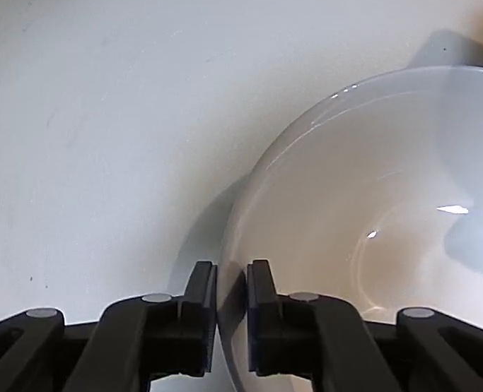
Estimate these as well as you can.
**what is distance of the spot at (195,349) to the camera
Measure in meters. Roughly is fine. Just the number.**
0.10

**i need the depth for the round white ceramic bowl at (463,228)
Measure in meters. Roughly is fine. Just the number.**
0.20

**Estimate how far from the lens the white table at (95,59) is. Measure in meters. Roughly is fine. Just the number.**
0.31

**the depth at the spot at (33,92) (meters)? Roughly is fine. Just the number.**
0.31

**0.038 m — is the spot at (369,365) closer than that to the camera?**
No.

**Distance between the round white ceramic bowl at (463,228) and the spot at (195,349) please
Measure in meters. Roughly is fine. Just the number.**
0.14

